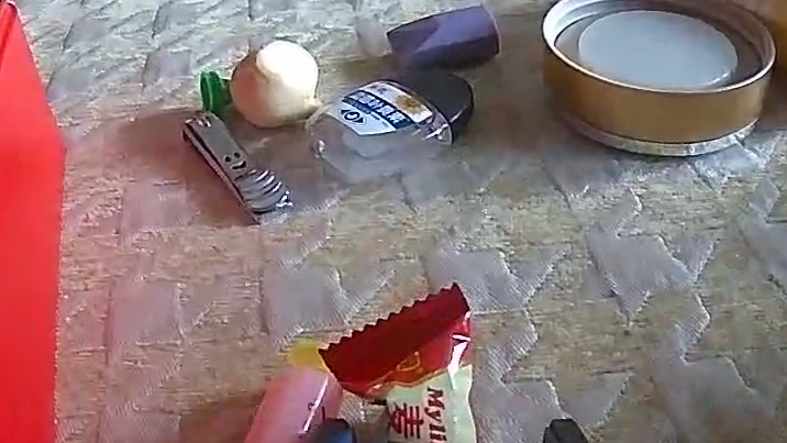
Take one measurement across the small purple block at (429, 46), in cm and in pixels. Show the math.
Physical span ≈ 3.8 cm
Edge pixels: (393, 57), (497, 28)
Span in pixels = √((497 - 393)² + (57 - 28)²) = 108 px
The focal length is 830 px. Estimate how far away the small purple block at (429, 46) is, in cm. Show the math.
Depth = focal length · physical span / span in pixels = 830 · 3.8 / 108 = 29.2 cm
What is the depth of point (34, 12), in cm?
36.6
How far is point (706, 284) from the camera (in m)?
0.21
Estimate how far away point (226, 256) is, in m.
0.23
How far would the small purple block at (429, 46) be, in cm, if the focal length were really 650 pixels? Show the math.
Depth = focal length · physical span / span in pixels = 650 · 3.8 / 108 = 22.9 cm
